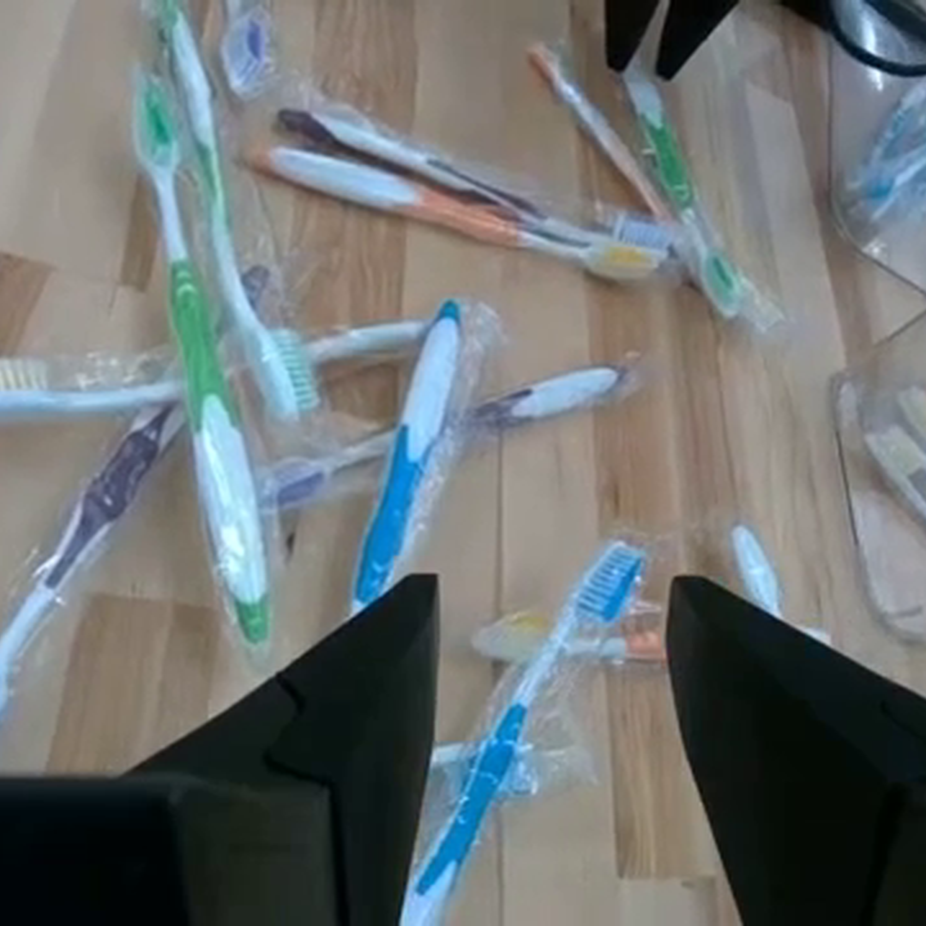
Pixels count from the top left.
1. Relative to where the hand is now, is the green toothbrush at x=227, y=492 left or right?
left
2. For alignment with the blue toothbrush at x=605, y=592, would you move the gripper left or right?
right
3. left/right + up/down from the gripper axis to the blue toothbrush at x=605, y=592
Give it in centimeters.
3.3 centimeters right; 8.3 centimeters down
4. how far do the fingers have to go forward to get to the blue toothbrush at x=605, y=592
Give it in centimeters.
15.4 centimeters
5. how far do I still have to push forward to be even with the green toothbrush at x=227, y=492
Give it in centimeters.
11.8 centimeters
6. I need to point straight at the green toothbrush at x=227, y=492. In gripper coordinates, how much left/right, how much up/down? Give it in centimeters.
7.9 centimeters left; 3.2 centimeters down
